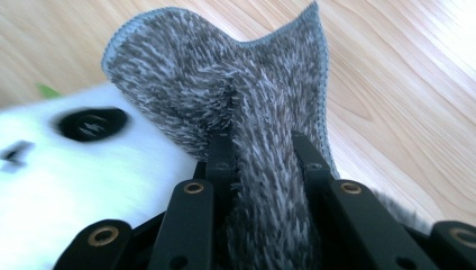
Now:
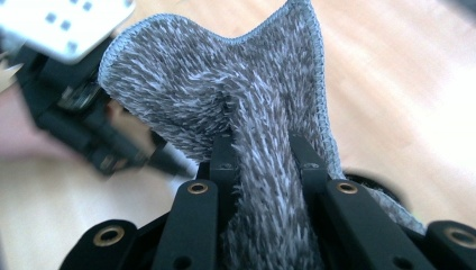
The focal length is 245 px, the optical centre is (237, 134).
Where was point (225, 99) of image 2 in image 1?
moved
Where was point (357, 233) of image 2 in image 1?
on the gripper
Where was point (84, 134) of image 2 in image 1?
moved
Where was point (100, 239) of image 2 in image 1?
on the gripper
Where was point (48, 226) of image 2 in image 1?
out of view
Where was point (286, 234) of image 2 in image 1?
moved
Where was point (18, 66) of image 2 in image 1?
out of view
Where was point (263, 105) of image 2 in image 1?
moved
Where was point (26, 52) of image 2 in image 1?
moved
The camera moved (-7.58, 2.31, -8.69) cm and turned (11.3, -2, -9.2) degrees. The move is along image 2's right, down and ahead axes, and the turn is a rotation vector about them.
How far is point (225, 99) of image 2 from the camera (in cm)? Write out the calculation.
Same point in image 1: it moved, so can't triangulate
Depth by eye ~ 9.7 cm
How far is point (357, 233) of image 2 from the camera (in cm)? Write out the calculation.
Same point in image 1: it moves with the camera, so can't triangulate
Depth by eye ~ 5.3 cm
